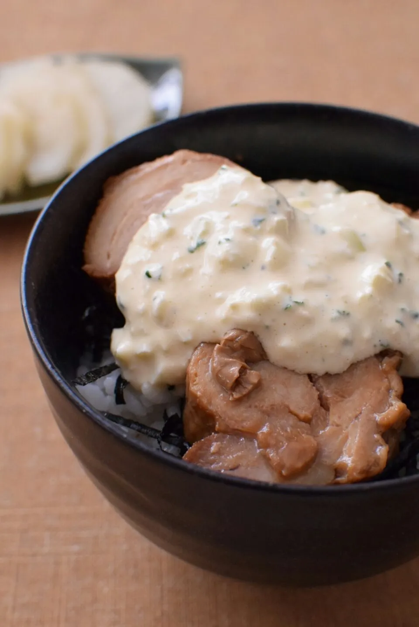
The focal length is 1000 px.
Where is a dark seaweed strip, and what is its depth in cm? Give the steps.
Position in the image: (132, 425)
Edges: (102, 413), (159, 435)
Size in pixels = √((159 − 102)² + (435 − 413)²) = 61 px
Real size ≈ 1.7 cm
Distance from the camera = focal length × real size ÷ size in pixels = 1000 × 1.7 ÷ 61 = 27.9 cm
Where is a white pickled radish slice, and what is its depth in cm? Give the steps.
Position in the image: (121, 96)
Edges: (102, 61), (140, 129)
Size in pixels = √((140 − 102)² + (129 − 61)²) = 78 px
Real size ≈ 3.4 cm
Distance from the camera = focal length × real size ÷ size in pixels = 1000 × 3.4 ÷ 78 = 43.6 cm
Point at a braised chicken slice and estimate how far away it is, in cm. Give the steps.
Position in the image: (292, 414)
Edges: (187, 397), (401, 428)
Size in pixels = √((401 − 187)² + (428 − 397)²) = 216 px
Real size ≈ 5.7 cm
Distance from the camera = focal length × real size ÷ size in pixels = 1000 × 5.7 ÷ 216 = 26.4 cm
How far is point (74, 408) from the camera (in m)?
0.24
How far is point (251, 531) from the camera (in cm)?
23.8
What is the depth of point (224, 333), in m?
0.27
